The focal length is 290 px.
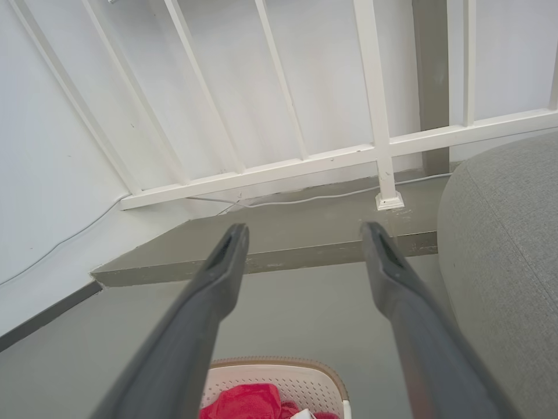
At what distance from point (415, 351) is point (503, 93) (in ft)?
2.984

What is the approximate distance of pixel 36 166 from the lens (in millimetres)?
810

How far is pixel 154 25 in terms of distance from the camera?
2.768 ft

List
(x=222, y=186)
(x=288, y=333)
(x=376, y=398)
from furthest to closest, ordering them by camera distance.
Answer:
(x=222, y=186) > (x=288, y=333) > (x=376, y=398)

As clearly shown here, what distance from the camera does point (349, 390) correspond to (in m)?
0.477

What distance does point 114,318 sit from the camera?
0.853m

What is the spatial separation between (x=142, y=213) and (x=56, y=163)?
276mm

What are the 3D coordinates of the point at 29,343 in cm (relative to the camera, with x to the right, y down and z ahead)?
(-75.9, 40.9, 88.0)

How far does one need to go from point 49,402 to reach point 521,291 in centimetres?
94.7

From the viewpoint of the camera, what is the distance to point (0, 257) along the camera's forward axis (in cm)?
83.5

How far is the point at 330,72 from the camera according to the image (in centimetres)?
82.7

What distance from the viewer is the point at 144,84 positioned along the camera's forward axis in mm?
881

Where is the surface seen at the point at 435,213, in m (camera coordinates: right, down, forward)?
(0.378, 0.011, 0.669)

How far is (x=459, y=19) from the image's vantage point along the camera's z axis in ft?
2.135

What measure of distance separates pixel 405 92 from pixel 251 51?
0.466m

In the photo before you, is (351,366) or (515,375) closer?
(515,375)

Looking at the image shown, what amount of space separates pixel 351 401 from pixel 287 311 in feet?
0.793

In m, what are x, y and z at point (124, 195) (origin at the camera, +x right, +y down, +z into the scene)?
(-0.498, -0.045, 0.948)

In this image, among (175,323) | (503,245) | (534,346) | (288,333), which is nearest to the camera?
(175,323)

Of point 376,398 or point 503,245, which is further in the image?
point 376,398

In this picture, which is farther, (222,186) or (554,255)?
(222,186)

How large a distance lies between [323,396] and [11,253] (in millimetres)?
958

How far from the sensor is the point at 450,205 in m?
0.403
